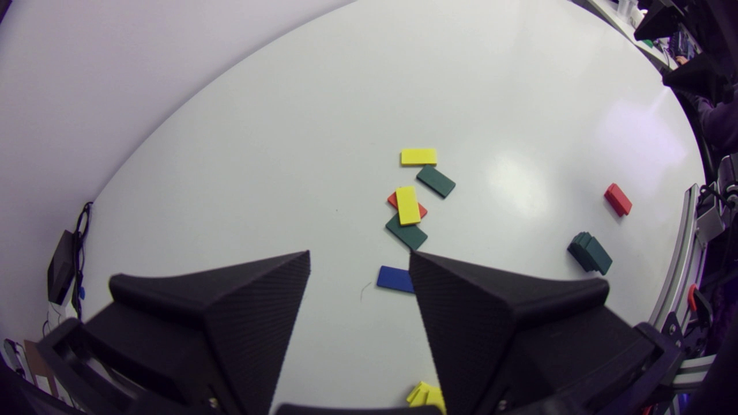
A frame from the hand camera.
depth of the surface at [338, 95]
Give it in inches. Depth: 15.3 inches.
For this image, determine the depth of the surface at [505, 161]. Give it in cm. Close to 28.3 centimetres.
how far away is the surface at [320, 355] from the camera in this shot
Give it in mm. Approximately 225 millimetres.
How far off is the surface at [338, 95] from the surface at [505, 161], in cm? Looks like 26.0 centimetres.
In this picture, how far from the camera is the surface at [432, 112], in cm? That's 33.8 centimetres.
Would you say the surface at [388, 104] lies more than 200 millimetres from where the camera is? yes
